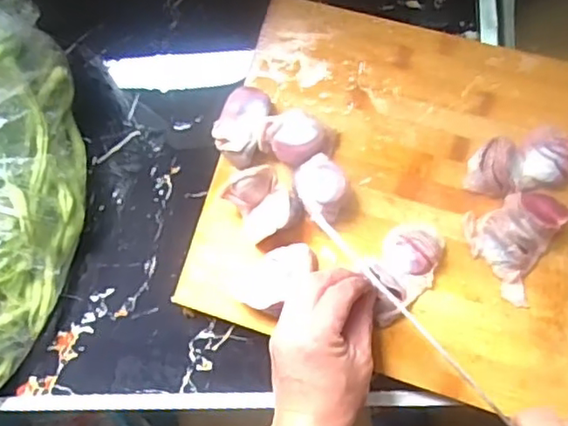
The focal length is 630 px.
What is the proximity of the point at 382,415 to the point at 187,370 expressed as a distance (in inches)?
29.40

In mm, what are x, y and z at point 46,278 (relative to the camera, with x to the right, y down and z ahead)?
(-199, 56, 539)

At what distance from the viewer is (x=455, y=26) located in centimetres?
51.6

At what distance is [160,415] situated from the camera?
1220 mm

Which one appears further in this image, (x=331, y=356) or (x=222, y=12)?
(x=222, y=12)

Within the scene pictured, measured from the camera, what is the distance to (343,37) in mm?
514

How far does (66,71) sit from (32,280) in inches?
7.00

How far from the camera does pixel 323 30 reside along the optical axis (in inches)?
20.40

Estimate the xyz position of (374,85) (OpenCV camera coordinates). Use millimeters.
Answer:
(73, -102, 505)

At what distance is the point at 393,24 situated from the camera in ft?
1.651

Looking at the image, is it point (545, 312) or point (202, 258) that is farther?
point (202, 258)

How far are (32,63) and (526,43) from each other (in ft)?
1.584

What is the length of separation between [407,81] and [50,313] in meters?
0.356

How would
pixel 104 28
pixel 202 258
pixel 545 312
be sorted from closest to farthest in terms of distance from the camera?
1. pixel 545 312
2. pixel 202 258
3. pixel 104 28

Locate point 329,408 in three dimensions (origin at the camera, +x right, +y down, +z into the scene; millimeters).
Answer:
(31, 133, 418)

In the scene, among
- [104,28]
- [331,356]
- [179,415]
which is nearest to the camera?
[331,356]

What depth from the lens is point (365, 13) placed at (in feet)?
1.674

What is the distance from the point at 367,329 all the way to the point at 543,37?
0.404 m

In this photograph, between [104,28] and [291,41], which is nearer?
[291,41]

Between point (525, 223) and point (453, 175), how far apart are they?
6.9cm

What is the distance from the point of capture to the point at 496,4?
0.512 metres

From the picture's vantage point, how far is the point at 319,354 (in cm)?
41.7

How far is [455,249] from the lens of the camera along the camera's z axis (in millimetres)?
483
